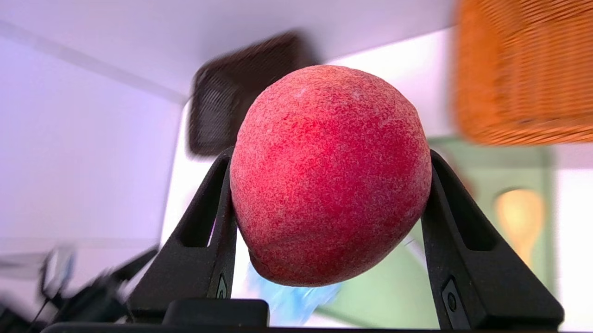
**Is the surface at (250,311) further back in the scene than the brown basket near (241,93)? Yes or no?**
no

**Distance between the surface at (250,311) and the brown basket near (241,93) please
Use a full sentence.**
The actual distance between the surface at (250,311) and the brown basket near (241,93) is close to 68 cm.

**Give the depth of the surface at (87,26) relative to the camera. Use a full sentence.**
Looking through the camera, the surface at (87,26) is about 54 cm away.

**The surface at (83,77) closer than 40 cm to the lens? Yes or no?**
no

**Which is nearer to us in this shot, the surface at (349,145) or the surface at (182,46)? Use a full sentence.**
Of the surface at (349,145) and the surface at (182,46), nearest the camera position is the surface at (349,145).

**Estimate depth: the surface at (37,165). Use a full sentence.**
Looking through the camera, the surface at (37,165) is about 61 cm away.

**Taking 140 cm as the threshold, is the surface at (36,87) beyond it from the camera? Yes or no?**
no

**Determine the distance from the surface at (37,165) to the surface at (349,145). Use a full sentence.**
The distance from the surface at (37,165) to the surface at (349,145) is 76 cm.

